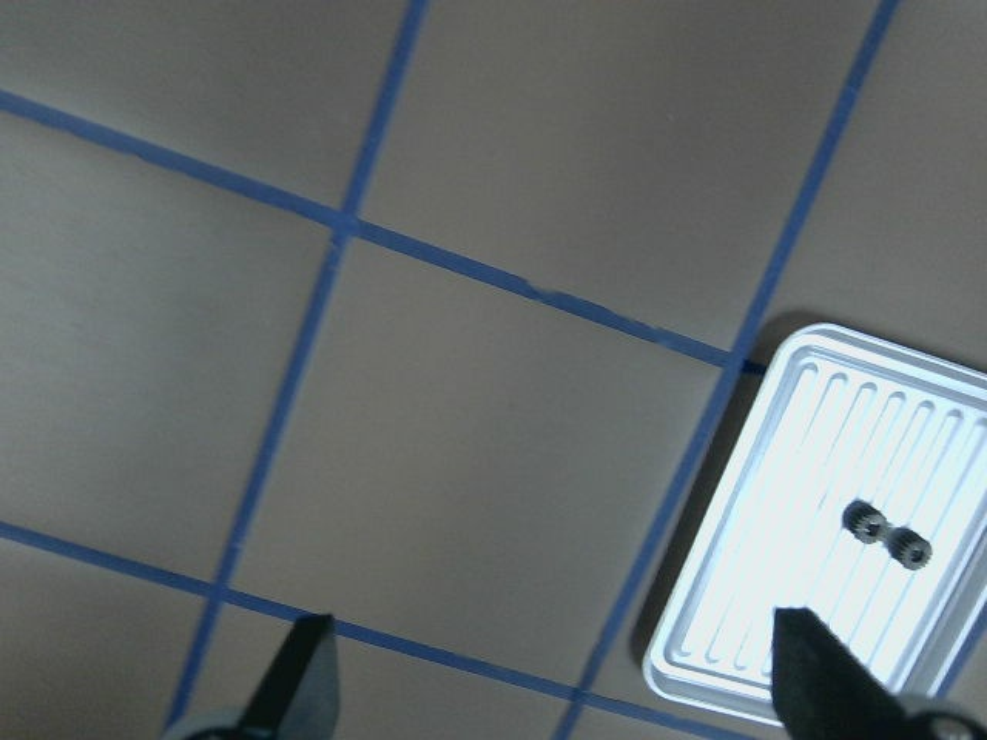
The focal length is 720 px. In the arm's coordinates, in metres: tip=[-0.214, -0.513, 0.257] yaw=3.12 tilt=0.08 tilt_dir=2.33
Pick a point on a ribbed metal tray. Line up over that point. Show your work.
Ribbed metal tray: pixel (861, 417)
Spot straight below the gripper: (491, 394)
Offset right in the image ≈ 0.224 m
Offset up in the image ≈ -0.021 m
Image right, in the arm's axes = (cos(yaw), sin(yaw)) = (cos(3.12), sin(3.12)) = (-1.000, 0.022)
Image up, in the arm's axes = (-sin(yaw), cos(yaw)) = (-0.022, -1.000)
Move = offset right · image right + offset up · image up = 0.224 · (-1.000, 0.022) + (-0.021) · (-0.022, -1.000) = (-0.224, 0.026) m
New position = tip + move = (-0.214, -0.513) + (-0.224, 0.026) = (-0.438, -0.487) m
Length of the move = √((-0.224)² + 0.026²) = 0.226 m
Lined up to begin with (within 0.02 m)? 0.226 ≥ 0.02, so no
